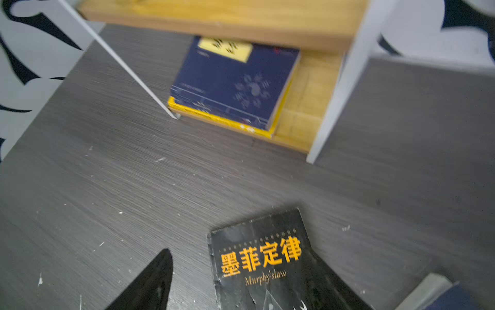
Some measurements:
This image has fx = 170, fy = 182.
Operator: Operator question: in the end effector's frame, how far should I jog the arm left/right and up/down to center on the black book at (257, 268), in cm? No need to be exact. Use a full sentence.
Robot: The in-plane displacement from the gripper axis to the black book at (257, 268) amounts to 3cm right and 15cm down.
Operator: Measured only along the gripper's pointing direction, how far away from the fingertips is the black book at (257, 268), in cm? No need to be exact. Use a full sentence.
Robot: The along-axis distance from the fingertips to the black book at (257, 268) works out to 9cm.
